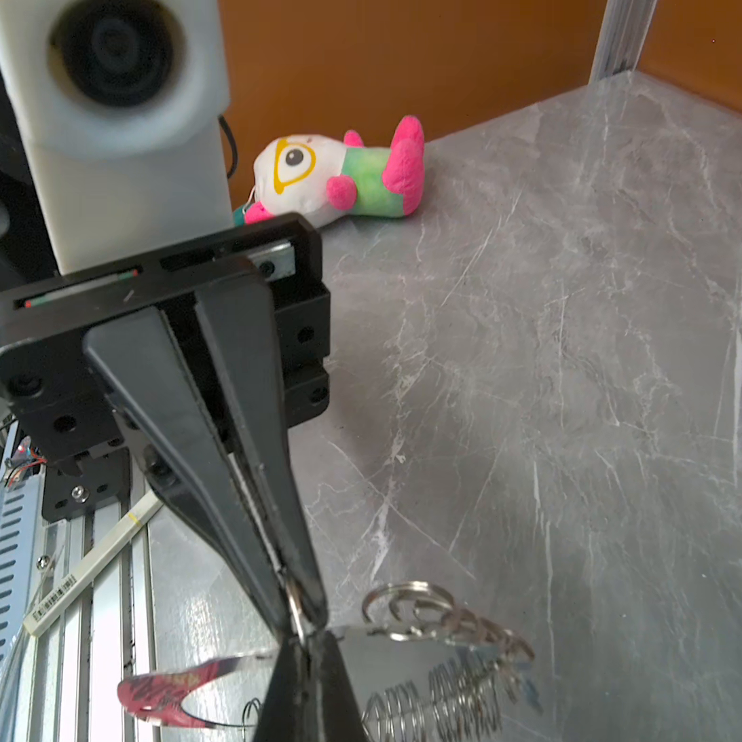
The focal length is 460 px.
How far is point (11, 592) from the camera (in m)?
0.34
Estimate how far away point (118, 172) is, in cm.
10.9
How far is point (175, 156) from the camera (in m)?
0.11
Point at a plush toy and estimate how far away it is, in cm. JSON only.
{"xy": [326, 179], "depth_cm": 47.2}
